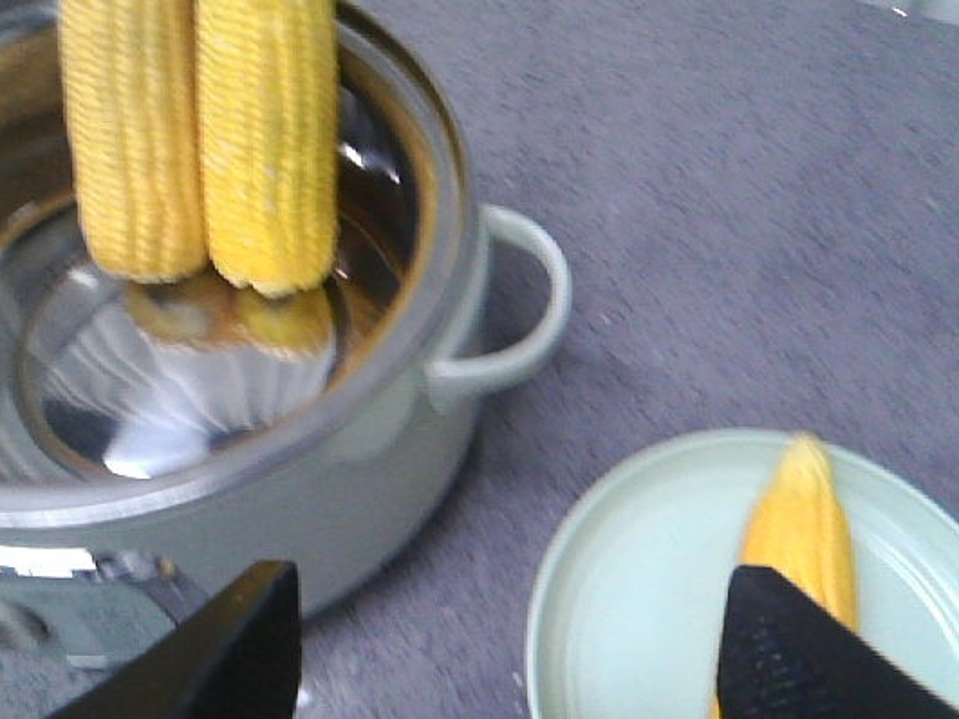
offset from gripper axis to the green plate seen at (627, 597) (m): right by 0.047, down by 0.132
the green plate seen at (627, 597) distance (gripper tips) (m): 0.254
